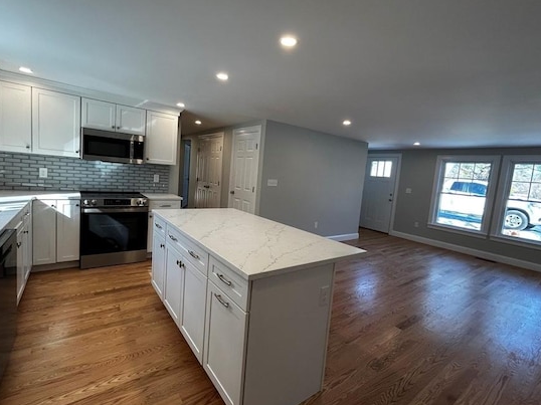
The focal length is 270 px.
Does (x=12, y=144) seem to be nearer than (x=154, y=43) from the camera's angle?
No

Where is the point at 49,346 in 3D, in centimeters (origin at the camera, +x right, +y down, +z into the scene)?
(-163, 106, 197)

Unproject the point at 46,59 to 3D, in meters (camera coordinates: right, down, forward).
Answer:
(-2.05, -1.31, 2.41)

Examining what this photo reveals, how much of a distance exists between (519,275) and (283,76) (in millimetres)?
5251

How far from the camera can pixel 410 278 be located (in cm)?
396

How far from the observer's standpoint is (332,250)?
5.56 ft

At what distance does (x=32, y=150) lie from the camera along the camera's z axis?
3.13m

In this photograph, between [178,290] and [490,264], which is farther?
[490,264]

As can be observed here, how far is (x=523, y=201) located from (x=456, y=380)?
16.2 ft

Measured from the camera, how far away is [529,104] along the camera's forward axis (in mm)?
2630

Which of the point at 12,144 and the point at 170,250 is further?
the point at 12,144

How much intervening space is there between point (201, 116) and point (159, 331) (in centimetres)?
346

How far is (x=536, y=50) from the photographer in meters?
1.65

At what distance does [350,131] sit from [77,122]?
420cm

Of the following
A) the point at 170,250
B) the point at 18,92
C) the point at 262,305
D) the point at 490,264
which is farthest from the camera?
the point at 490,264

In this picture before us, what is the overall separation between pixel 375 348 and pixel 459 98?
248 cm

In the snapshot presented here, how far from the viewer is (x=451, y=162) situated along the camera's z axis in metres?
6.15

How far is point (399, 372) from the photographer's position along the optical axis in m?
2.02

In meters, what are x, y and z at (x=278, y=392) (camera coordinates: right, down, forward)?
(0.04, 1.07, 1.52)

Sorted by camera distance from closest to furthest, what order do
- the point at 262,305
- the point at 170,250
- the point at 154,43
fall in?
1. the point at 262,305
2. the point at 154,43
3. the point at 170,250

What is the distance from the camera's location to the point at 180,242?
2097 mm

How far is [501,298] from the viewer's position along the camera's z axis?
3.54 m

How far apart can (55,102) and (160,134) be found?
1.24 meters
